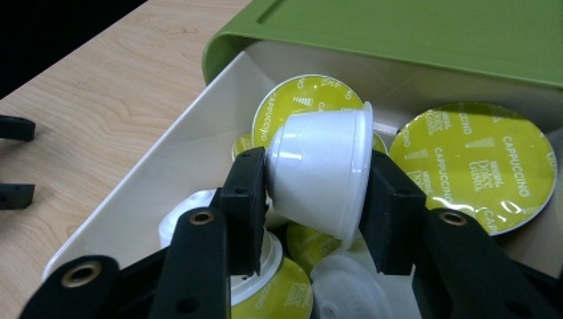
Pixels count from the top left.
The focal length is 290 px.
Checking: how far is the white capsule at x=312, y=156 from my camera right now? (in mm) Roughly is fine. 88 millimeters
Estimate depth: the spot at x=201, y=174. (in mm) Roughly is fine. 133 millimeters
which is nearer, the spot at x=282, y=164 or the spot at x=381, y=99 The spot at x=282, y=164
Are the camera and the spot at x=418, y=164 separated by more than 60 millimeters? Yes
What distance separates the spot at x=201, y=174 from the white capsule at x=312, y=156? (in mm) Roughly is fine. 65 millimeters
